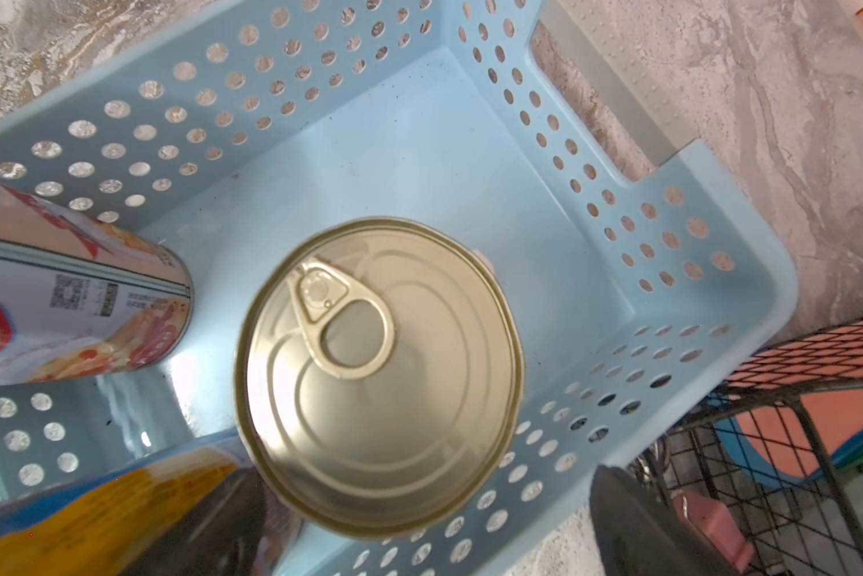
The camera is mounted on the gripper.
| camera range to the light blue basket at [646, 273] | 195 mm. |
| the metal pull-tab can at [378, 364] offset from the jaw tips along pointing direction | 16 mm. |
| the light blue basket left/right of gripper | Right. |
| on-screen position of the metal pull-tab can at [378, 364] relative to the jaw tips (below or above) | Above. |
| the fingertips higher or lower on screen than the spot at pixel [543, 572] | Higher. |
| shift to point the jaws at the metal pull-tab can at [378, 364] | Left: 14 mm, then up: 23 mm. |
